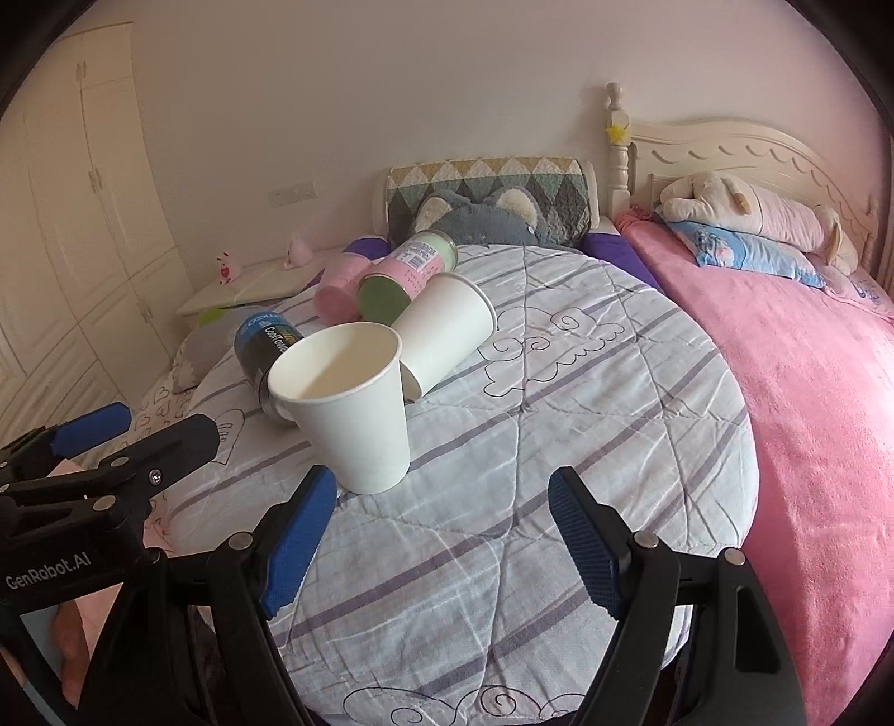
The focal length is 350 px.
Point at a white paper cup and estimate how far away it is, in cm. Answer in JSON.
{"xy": [336, 381], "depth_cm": 20.8}
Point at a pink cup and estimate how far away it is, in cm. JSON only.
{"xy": [336, 293], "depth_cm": 34.2}
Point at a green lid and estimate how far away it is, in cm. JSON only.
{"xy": [383, 298], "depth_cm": 32.5}
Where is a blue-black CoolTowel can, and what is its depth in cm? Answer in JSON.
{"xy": [265, 336], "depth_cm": 25.5}
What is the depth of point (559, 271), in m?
0.399
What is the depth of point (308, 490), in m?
0.095
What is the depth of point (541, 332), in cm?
30.9
